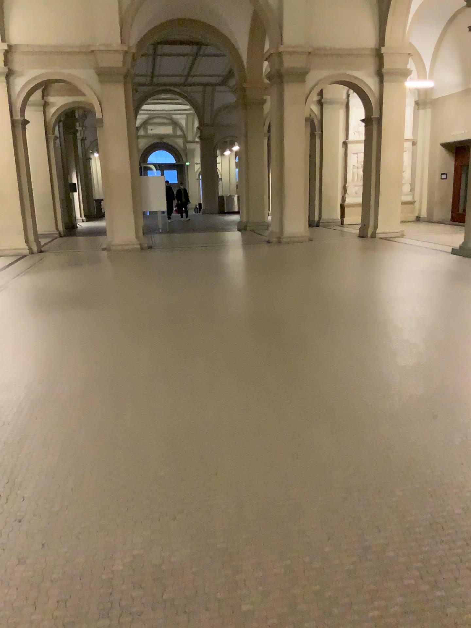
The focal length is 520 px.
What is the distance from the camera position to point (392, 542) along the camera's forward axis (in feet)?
7.23

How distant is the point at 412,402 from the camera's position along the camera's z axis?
11.8ft

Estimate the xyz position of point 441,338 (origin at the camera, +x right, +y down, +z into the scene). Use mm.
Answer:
(1983, 301, 4988)

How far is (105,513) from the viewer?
8.03 feet

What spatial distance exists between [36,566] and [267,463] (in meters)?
1.24

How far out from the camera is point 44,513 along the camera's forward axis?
2469 mm

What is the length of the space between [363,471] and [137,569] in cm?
127

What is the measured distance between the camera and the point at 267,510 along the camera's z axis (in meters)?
2.43

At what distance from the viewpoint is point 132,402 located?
12.2 ft

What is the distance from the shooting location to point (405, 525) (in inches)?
91.0

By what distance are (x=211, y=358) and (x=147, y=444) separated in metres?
1.66

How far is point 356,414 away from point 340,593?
1.60m

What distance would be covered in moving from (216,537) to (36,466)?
1.20 meters

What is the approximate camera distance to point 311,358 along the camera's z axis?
15.0ft

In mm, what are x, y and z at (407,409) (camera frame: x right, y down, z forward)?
(1154, 685, 3480)

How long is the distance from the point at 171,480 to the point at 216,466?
0.26 metres

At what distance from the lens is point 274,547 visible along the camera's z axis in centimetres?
219

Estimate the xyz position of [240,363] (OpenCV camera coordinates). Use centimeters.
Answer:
(5, 49, 454)
